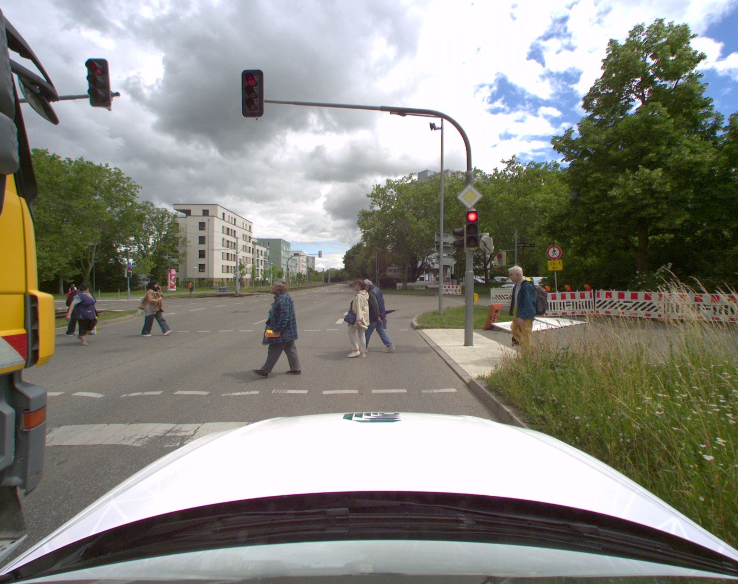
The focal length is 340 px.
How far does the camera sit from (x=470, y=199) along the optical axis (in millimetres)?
7828

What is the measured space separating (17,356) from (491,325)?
421 inches

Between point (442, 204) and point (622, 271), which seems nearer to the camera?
point (442, 204)

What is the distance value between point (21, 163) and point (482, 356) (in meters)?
6.79

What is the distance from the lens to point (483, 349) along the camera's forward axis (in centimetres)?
737

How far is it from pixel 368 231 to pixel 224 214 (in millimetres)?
47595

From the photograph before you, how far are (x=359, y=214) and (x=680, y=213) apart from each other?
3596cm

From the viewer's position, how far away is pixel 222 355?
7442 mm

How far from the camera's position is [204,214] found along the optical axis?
72.4 metres

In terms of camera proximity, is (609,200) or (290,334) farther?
(609,200)

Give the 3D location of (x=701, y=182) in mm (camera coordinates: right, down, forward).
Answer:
(12253, -3969, 12677)

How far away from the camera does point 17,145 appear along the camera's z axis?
1355 mm

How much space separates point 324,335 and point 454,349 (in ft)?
12.9

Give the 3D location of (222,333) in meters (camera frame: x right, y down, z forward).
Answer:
(-4.51, 1.24, 10.59)

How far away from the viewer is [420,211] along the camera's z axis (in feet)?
137

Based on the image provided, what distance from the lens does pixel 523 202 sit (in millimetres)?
30777

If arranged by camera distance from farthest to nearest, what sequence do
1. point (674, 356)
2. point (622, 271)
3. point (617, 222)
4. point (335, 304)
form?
1. point (335, 304)
2. point (622, 271)
3. point (617, 222)
4. point (674, 356)

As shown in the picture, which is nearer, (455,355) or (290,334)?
(290,334)

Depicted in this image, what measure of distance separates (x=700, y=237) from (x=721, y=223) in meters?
4.91

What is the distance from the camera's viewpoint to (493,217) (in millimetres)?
33752

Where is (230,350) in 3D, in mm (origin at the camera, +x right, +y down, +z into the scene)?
(-3224, 1333, 8020)

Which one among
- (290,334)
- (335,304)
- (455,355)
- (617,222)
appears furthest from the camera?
(335,304)

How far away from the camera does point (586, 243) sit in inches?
761
